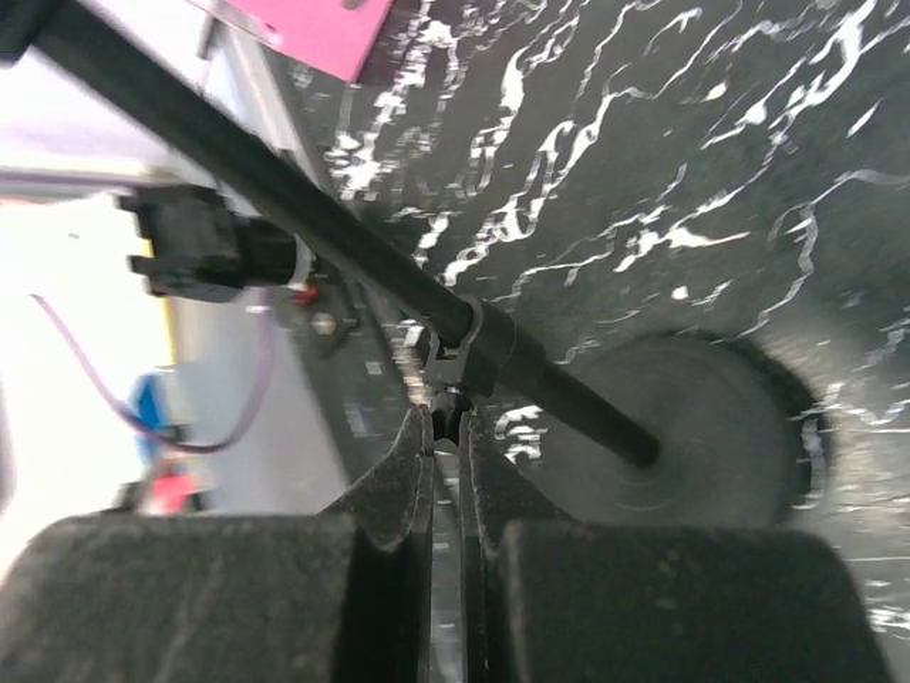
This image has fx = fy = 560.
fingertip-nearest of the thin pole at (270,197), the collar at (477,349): collar
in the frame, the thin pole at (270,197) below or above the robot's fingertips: above
